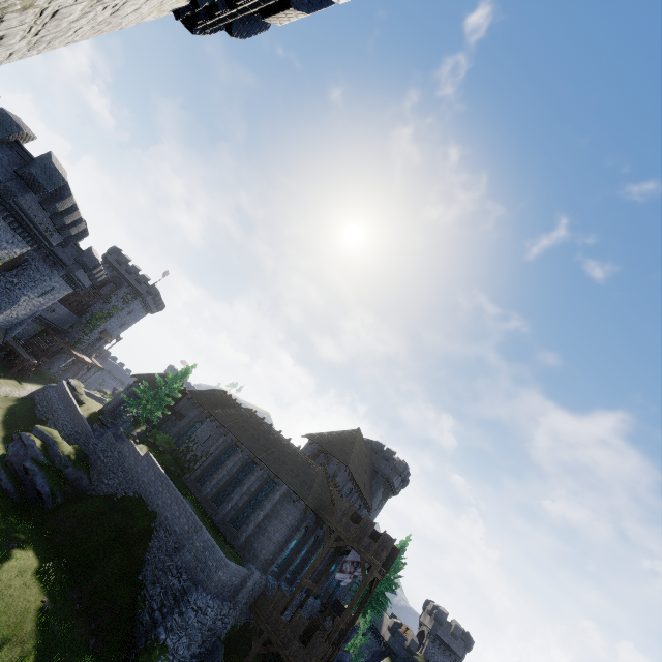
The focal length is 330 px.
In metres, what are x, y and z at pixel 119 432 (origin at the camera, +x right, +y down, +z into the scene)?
(-20.93, 10.08, 32.75)

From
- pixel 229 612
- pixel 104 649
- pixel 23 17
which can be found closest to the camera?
pixel 23 17

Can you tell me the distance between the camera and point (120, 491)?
27.3 meters

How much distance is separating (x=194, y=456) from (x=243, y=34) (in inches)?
1327

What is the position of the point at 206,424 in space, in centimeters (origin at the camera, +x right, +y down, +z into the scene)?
(-1358, 1020, 3606)

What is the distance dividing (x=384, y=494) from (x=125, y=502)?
37185 millimetres

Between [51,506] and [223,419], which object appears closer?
[51,506]

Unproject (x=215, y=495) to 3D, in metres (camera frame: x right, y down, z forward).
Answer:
(-10.44, 14.93, 29.95)

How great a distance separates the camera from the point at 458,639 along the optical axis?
52281 mm

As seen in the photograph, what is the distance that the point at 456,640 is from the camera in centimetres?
5197

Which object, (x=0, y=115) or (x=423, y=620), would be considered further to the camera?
(x=423, y=620)

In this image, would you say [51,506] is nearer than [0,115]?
No

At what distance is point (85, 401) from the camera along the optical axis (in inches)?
1666

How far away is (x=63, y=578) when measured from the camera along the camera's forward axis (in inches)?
787

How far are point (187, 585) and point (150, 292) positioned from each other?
54077 mm

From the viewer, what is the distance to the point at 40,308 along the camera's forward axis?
4109 cm

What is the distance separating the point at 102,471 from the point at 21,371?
3213 centimetres

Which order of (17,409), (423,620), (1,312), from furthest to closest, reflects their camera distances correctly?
(423,620)
(17,409)
(1,312)

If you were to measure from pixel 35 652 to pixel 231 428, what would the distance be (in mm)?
19773

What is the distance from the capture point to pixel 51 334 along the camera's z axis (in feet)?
165

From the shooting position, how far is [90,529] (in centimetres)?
2388

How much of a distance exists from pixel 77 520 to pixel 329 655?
67.3ft

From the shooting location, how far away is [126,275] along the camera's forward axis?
62219 mm
